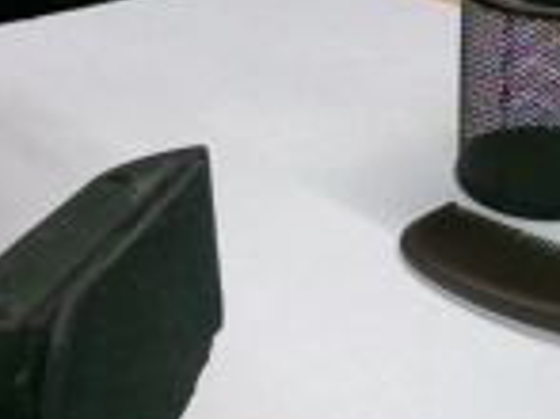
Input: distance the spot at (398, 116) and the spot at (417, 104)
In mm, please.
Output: 18 mm
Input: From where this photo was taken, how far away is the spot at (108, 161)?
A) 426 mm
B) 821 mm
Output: A) 426 mm
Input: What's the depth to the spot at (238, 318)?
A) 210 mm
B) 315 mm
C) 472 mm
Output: B) 315 mm
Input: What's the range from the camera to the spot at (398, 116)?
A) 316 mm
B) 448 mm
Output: B) 448 mm
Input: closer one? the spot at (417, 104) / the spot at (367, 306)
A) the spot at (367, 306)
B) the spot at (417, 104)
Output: A) the spot at (367, 306)
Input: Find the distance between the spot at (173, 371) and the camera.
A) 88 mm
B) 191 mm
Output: A) 88 mm
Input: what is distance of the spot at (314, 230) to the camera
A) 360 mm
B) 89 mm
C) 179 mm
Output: A) 360 mm
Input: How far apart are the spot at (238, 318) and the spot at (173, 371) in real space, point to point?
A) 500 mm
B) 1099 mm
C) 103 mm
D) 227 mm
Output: D) 227 mm
